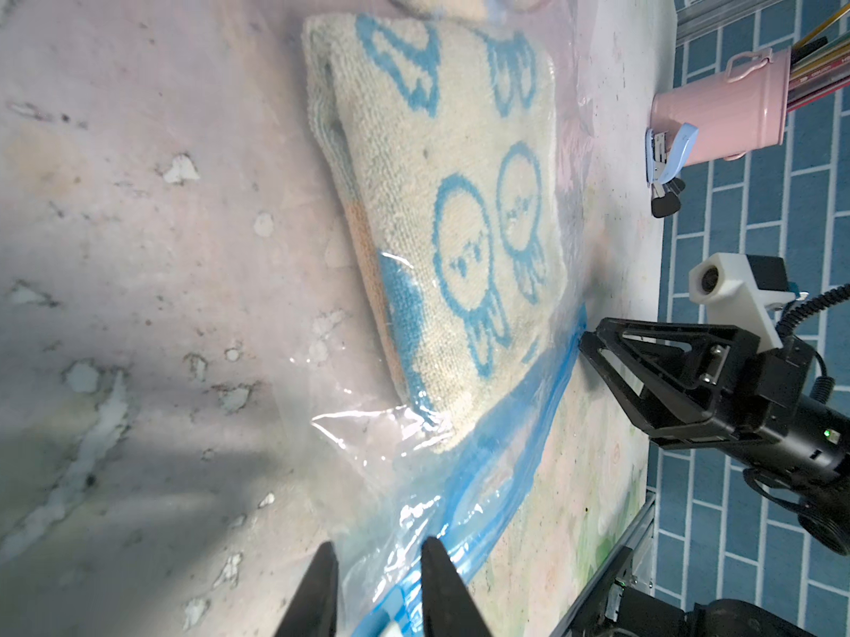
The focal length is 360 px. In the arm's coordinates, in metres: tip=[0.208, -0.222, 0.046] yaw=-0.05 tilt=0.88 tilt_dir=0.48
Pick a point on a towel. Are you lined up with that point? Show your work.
Towel: pixel (432, 98)
Going straight down, the gripper lands at: (309, 499)
Offset right in the image ≈ 0.033 m
Offset up in the image ≈ 0.123 m
Image right, in the arm's axes = (cos(yaw), sin(yaw)) = (cos(-0.05), sin(-0.05)) = (0.999, -0.050)
Image up, in the arm's axes = (-sin(yaw), cos(yaw)) = (0.050, 0.999)
Move = offset right × image right + offset up × image up = 0.033 × (0.999, -0.050) + 0.123 × (0.050, 0.999) = (0.039, 0.121) m
Goal = tip + move = (0.208, -0.222) + (0.039, 0.121) = (0.247, -0.101) m
Length of the move = √(0.039² + 0.121²) = 0.127 m
Lined up (within 0.02 m)? 0.127 ≥ 0.02, so no
